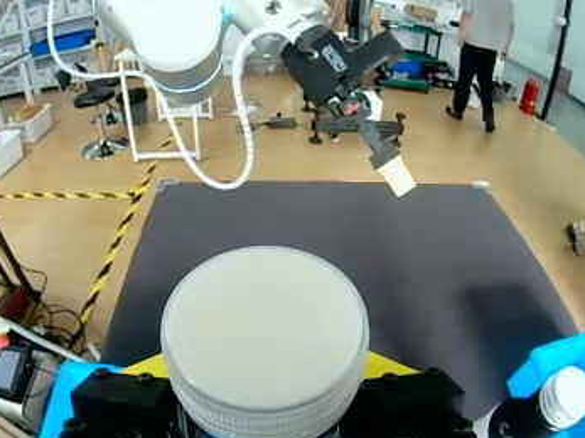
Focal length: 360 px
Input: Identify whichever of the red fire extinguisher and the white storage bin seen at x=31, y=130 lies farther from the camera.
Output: the red fire extinguisher
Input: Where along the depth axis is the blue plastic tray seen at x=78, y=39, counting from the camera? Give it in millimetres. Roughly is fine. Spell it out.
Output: three thousand eighty millimetres
